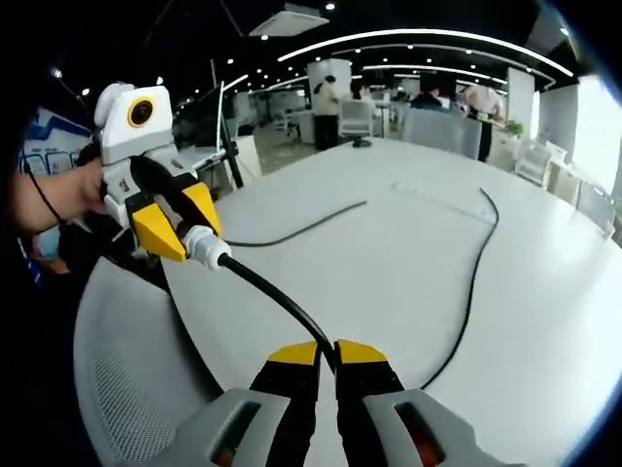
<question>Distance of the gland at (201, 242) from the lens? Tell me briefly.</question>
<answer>About 10.9 cm.</answer>
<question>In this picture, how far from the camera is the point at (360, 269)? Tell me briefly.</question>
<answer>Looks like 32.7 cm.</answer>
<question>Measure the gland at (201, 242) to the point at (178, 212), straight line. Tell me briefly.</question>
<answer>Just about 5.4 cm.</answer>
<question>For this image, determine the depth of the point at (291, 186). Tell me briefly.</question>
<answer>61.4 cm from the camera.</answer>
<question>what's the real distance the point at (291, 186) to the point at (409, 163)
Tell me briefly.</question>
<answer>roughly 45.2 cm</answer>
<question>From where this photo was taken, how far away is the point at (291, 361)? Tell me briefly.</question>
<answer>About 7.8 cm from the camera.</answer>
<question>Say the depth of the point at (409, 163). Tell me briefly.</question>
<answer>I'd say 68.8 cm.</answer>
